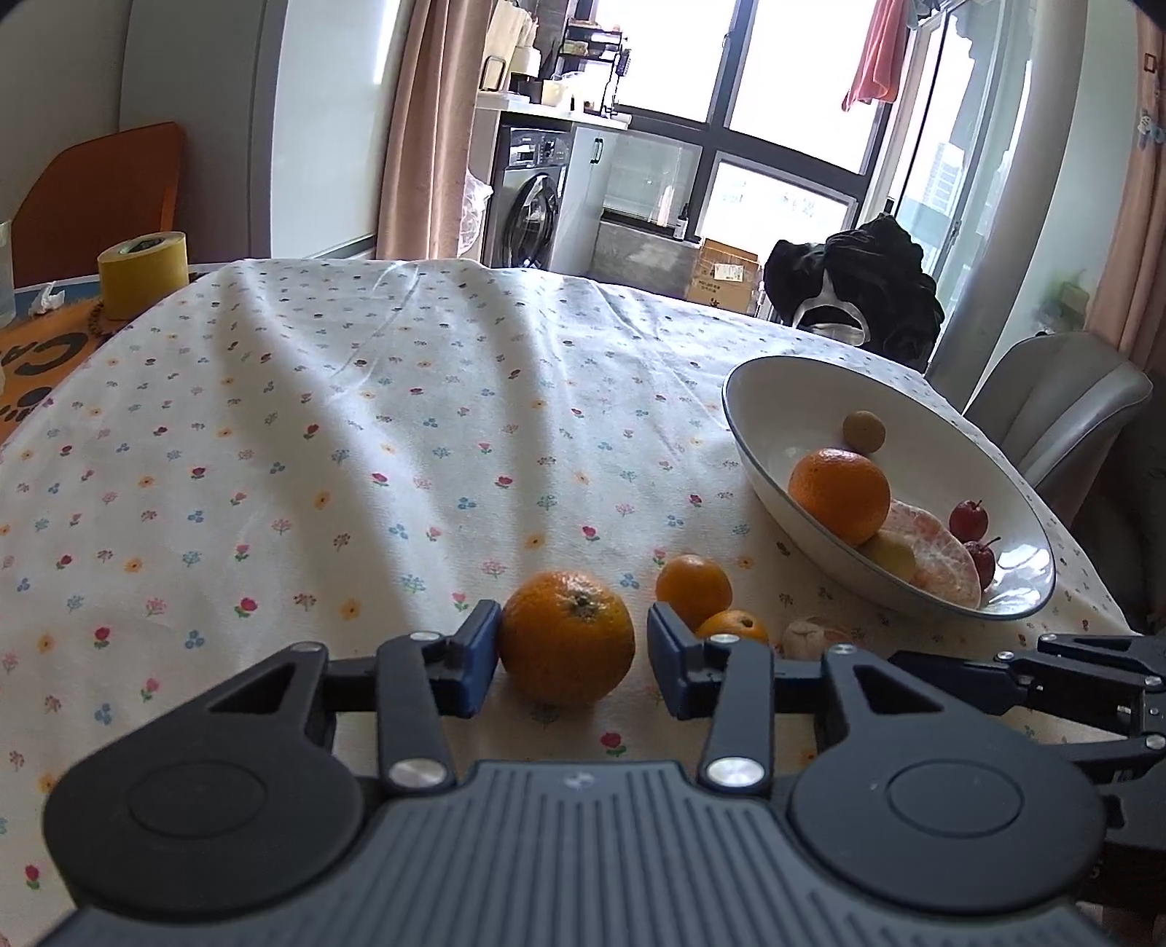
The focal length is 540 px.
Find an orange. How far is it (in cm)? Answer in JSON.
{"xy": [565, 636], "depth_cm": 13.1}
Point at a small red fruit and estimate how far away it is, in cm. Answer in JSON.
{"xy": [969, 517], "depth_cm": 24.3}
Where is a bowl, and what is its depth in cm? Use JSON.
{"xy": [787, 406], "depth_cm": 29.0}
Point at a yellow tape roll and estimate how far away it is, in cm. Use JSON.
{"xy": [139, 271], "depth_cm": 28.5}
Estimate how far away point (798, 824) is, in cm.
4.9
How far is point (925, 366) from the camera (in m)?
1.126
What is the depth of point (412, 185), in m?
1.003
